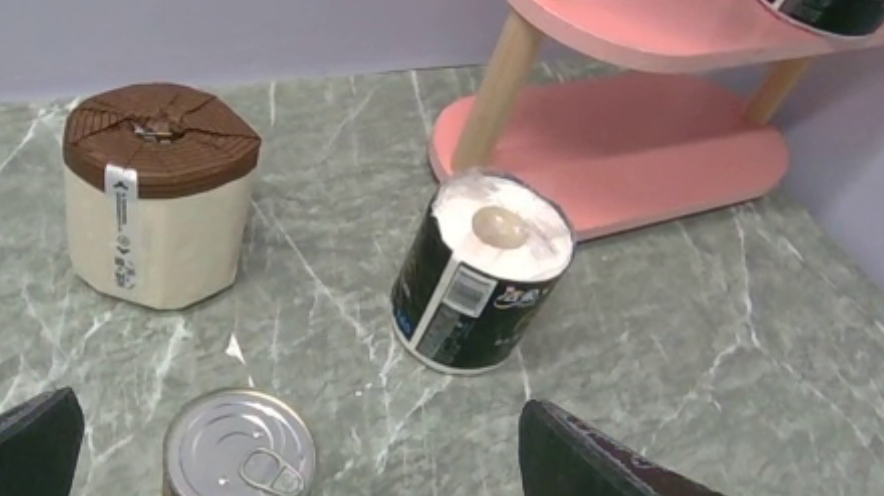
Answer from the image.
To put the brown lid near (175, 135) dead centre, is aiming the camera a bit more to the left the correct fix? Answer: Yes.
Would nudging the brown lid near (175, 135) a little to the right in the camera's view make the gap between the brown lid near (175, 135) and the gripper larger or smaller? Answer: Smaller.
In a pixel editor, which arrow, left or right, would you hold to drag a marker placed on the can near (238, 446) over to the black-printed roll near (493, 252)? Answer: Right.
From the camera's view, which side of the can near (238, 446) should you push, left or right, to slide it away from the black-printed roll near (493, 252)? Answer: Right.
